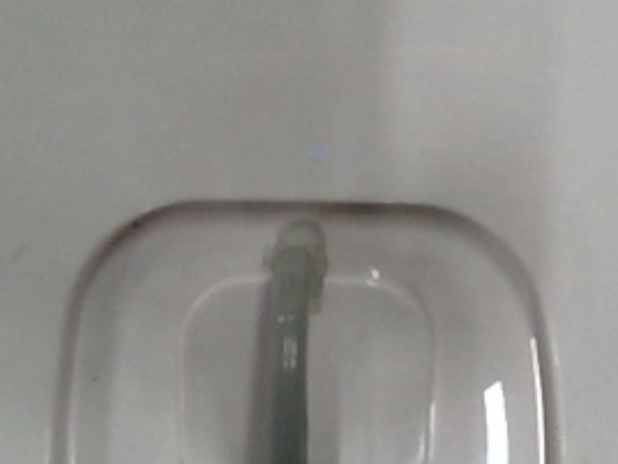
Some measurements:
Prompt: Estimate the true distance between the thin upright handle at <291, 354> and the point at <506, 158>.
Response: 5.3 cm

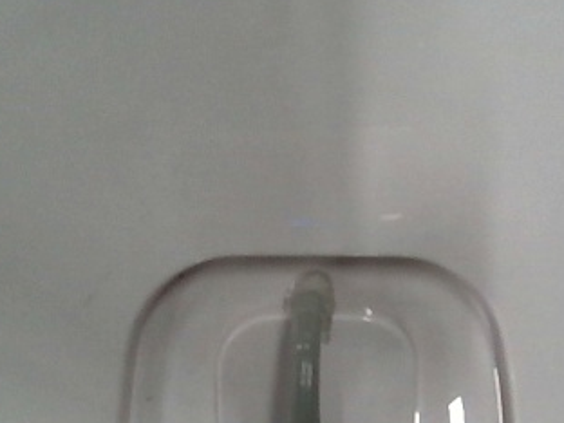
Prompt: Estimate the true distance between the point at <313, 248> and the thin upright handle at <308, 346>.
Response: 2.3 cm

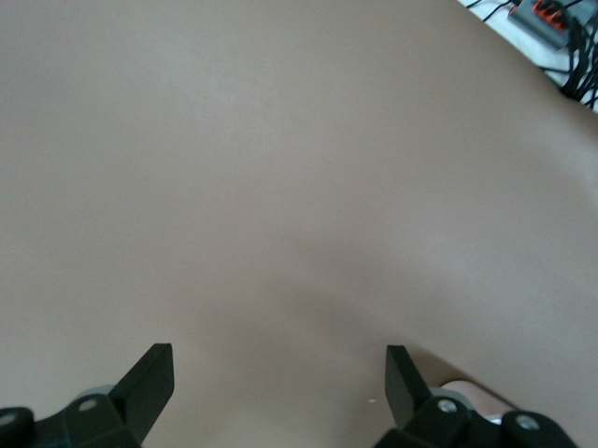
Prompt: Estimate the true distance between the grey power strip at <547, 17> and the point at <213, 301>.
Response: 67.1 cm

